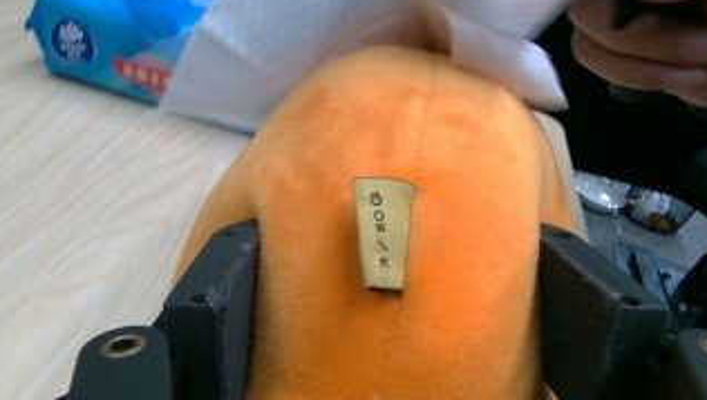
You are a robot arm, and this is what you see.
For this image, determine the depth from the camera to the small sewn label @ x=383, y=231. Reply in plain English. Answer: Close to 8.5 cm.
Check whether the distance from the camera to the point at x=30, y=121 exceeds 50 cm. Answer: nope
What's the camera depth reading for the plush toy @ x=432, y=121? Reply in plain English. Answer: Roughly 10.4 cm.
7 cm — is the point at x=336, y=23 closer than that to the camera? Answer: nope
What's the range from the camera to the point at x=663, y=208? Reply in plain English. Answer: 151.8 cm, roughly.
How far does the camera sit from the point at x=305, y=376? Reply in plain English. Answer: Somewhere near 7.8 cm.
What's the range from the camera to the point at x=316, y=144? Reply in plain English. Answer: Approximately 10.0 cm.
